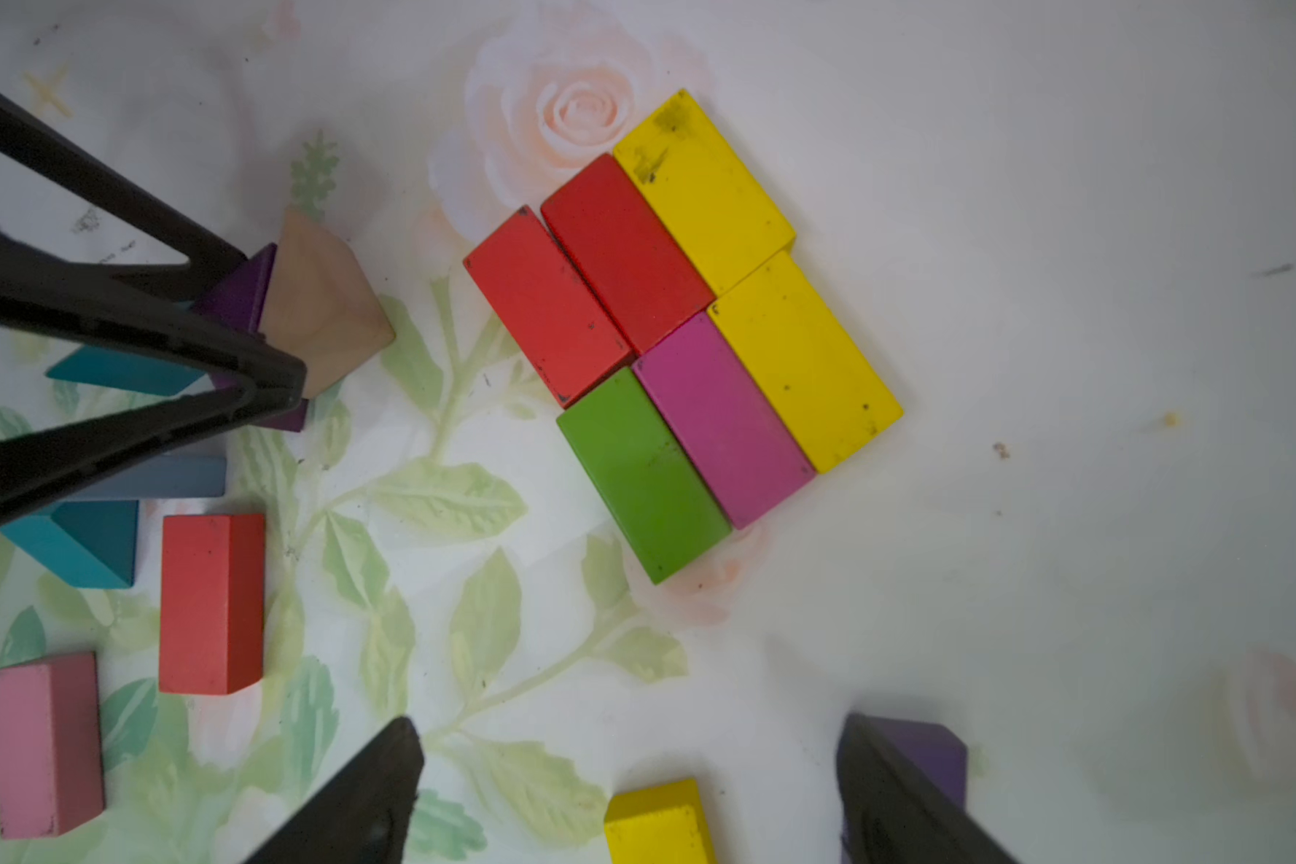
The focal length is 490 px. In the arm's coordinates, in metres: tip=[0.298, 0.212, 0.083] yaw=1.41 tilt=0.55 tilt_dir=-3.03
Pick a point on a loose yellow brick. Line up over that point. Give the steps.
Loose yellow brick: pixel (659, 825)
Where the gripper would land: (663, 630)
Offset right in the image ≈ 0.000 m
Offset up in the image ≈ -0.052 m
Image right, in the arm's axes = (cos(yaw), sin(yaw)) = (cos(1.41), sin(1.41)) = (0.160, 0.987)
Image up, in the arm's axes = (-sin(yaw), cos(yaw)) = (-0.987, 0.160)
Move = offset right · image right + offset up · image up = 0.000 · (0.160, 0.987) + (-0.052) · (-0.987, 0.160) = (0.051, -0.008) m
New position = tip + move = (0.298, 0.212) + (0.051, -0.008) = (0.349, 0.204) m
Distance to move = √(0.051² + (-0.008)²) = 0.052 m
Already lined up (within 0.02 m)? 0.052 ≥ 0.02, so no
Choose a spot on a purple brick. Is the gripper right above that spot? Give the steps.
Purple brick: pixel (925, 749)
Where the gripper would land: (663, 630)
Offset right in the image ≈ 0.077 m
Offset up in the image ≈ -0.024 m
Image right, in the arm's axes = (cos(yaw), sin(yaw)) = (cos(1.41), sin(1.41)) = (0.160, 0.987)
Image up, in the arm's axes = (-sin(yaw), cos(yaw)) = (-0.987, 0.160)
Move = offset right · image right + offset up · image up = 0.077 · (0.160, 0.987) + (-0.024) · (-0.987, 0.160) = (0.036, 0.072) m
New position = tip + move = (0.298, 0.212) + (0.036, 0.072) = (0.334, 0.284) m
Distance to move = √(0.036² + 0.072²) = 0.080 m
Lined up (within 0.02 m)? 0.080 ≥ 0.02, so no
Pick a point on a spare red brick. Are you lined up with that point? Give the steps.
Spare red brick: pixel (211, 603)
Where the gripper would land: (663, 630)
Offset right in the image ≈ -0.162 m
Offset up in the image ≈ 0.005 m
Image right, in the arm's axes = (cos(yaw), sin(yaw)) = (cos(1.41), sin(1.41)) = (0.160, 0.987)
Image up, in the arm's axes = (-sin(yaw), cos(yaw)) = (-0.987, 0.160)
Move = offset right · image right + offset up · image up = -0.162 · (0.160, 0.987) + 0.005 · (-0.987, 0.160) = (-0.031, -0.159) m
New position = tip + move = (0.298, 0.212) + (-0.031, -0.159) = (0.267, 0.053) m
Distance to move = √((-0.031)² + (-0.159)²) = 0.162 m
Lined up (within 0.02 m)? 0.162 ≥ 0.02, so no
